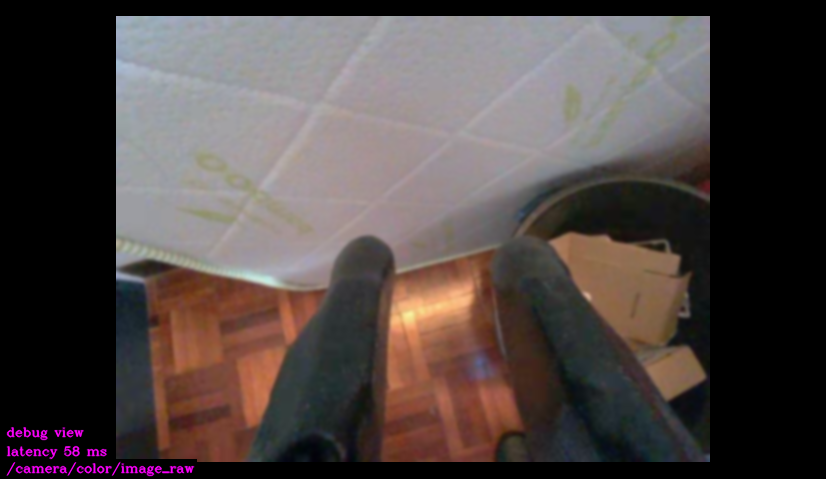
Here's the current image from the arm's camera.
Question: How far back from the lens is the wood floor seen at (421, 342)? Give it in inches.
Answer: 26.9 inches.

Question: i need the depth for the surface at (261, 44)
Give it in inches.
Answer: 6.7 inches.

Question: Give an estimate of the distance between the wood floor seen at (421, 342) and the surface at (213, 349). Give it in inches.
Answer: 15.9 inches.

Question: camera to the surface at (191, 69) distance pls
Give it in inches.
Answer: 6.8 inches.

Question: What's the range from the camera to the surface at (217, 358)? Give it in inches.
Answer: 28.2 inches.

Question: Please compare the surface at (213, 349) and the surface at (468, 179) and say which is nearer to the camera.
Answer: The surface at (468, 179).

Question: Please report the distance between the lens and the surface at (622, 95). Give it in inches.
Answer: 11.4 inches.

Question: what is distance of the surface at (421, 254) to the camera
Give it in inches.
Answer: 24.1 inches.

